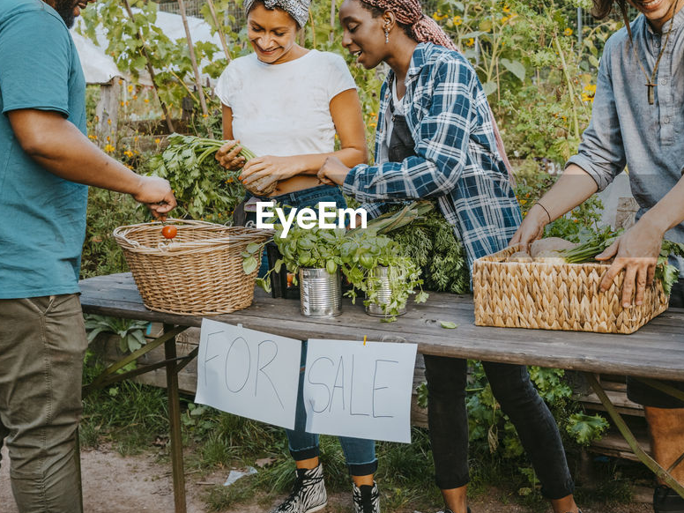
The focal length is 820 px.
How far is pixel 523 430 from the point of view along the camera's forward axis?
2.57 metres

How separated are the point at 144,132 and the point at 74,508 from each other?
564cm

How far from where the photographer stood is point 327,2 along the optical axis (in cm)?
442

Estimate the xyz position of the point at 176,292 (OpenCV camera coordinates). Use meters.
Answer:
(-0.46, 0.10, 2.37)

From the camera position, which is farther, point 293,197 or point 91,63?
point 91,63

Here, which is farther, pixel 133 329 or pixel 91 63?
pixel 91 63

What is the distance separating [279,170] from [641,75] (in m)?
1.07

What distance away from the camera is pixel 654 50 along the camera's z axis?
2058 mm

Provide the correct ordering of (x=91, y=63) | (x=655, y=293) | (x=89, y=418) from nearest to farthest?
(x=655, y=293), (x=89, y=418), (x=91, y=63)

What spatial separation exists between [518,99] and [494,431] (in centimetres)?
236

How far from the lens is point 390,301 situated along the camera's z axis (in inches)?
86.9

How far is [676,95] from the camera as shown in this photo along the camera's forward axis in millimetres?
2037

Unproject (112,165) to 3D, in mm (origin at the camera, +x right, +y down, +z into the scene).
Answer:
(-584, -234, 2136)

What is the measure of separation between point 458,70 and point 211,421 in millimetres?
2396

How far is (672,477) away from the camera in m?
2.13

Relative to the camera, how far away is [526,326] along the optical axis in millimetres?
2039

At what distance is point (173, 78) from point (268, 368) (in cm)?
261

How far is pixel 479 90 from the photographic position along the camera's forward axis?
237cm

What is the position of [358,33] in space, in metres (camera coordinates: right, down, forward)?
(0.05, -0.66, 2.40)

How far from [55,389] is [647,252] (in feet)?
5.00

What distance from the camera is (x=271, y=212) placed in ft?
7.70

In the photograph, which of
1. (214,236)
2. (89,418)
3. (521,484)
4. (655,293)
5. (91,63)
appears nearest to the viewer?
(655,293)
